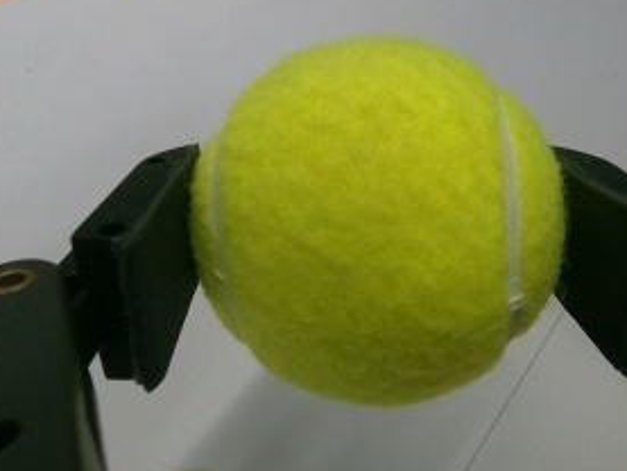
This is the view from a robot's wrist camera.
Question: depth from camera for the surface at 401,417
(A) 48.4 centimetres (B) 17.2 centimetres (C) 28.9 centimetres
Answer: B

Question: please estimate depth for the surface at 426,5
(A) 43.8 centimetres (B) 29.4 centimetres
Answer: B

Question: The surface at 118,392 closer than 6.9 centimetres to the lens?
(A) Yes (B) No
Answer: B

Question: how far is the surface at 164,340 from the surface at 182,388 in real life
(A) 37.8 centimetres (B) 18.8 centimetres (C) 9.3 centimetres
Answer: C

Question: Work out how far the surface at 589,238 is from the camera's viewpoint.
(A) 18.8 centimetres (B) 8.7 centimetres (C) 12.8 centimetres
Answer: B

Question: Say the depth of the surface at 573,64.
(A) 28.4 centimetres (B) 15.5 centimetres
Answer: A

